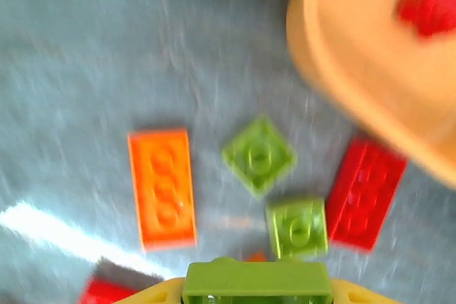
Compared with panning left, does panning the camera right carry less or more chance of the red block @ (371, 171) blocking the middle of the view?
more
To push the red block @ (371, 171) away from the red lego @ (102, 294), should I put my hand on the right or left side of the red block @ (371, 171), as seen from the camera?
left
Which edge of the image, left or right, should be trimmed inward to remove the olive green lego @ (296, 222) while keeping the red lego @ (102, 294)?
right
If the items were listed from top to bottom as they appear in the image, would the red block @ (371, 171) come before the olive green lego @ (296, 222)?
yes
